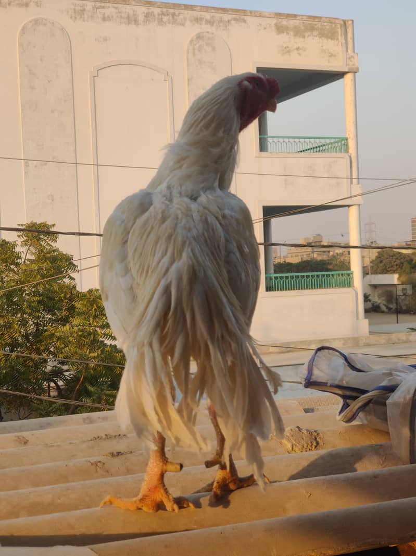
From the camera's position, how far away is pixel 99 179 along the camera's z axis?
13.6 meters

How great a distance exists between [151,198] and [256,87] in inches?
34.4

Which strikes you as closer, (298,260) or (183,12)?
(183,12)

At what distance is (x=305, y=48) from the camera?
48.1 feet

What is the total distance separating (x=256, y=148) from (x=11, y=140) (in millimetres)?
5826

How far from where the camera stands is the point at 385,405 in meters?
2.94

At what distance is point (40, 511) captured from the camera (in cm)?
227

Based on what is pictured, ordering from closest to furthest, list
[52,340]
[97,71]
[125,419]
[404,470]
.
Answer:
[125,419] < [404,470] < [52,340] < [97,71]

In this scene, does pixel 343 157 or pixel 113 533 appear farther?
pixel 343 157

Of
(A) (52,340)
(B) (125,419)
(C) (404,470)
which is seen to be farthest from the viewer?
(A) (52,340)

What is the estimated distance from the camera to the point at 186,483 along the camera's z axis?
102 inches

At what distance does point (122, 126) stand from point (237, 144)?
11.8 m

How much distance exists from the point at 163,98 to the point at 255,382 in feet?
42.8

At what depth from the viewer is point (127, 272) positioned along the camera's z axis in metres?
2.25

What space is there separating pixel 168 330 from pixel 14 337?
5880 millimetres

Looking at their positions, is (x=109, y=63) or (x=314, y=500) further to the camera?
(x=109, y=63)

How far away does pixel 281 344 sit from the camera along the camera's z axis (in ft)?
46.0

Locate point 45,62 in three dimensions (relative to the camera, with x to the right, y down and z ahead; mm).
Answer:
(-3703, -4908, 13250)

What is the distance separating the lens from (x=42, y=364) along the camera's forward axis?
7.59 m

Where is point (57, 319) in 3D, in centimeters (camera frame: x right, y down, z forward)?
(-202, 56, 781)

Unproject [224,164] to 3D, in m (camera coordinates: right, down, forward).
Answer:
(0.07, -0.50, 2.53)

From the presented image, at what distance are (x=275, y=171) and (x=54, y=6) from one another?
6.40 m

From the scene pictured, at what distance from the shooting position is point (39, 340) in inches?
297
